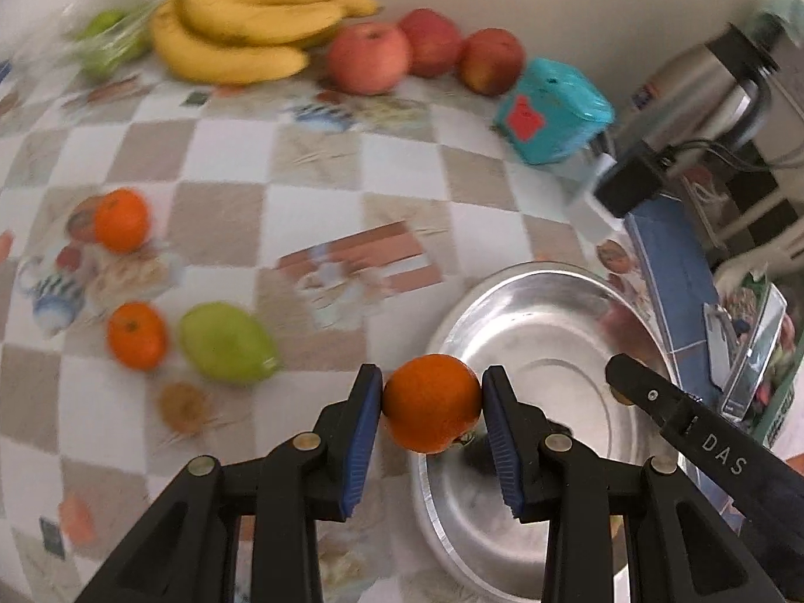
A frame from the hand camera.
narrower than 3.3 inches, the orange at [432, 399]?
yes
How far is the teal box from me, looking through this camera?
11.0 inches
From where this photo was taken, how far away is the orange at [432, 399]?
4.3 inches
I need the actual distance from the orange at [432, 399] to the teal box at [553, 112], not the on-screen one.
10.8 inches
